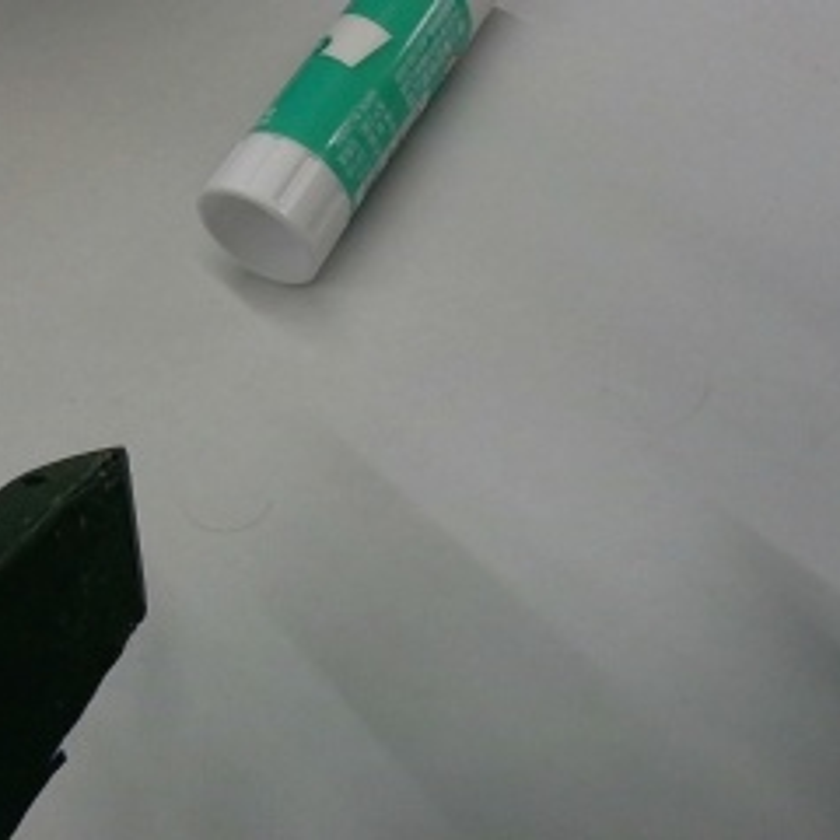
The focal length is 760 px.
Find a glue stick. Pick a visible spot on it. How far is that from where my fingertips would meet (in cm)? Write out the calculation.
Where the fingertips would meet: pixel (496, 463), depth ≈ 11.2 cm
Glue stick: pixel (295, 176), depth ≈ 13.5 cm
Ahead = object depth − fingertip depth = 13.5 − 11.2 = 2.3 cm
Right of the fingertips ≈ -3.4 cm
Down from the fingertips ≈ -5.0 cm
Total distance = √(ahead² + right² + down²) = √(2.3² + (-3.4)² + (-5.0)²) = 6.5 cm
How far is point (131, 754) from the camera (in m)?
0.11
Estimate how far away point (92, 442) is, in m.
0.14
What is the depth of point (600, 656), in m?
0.11
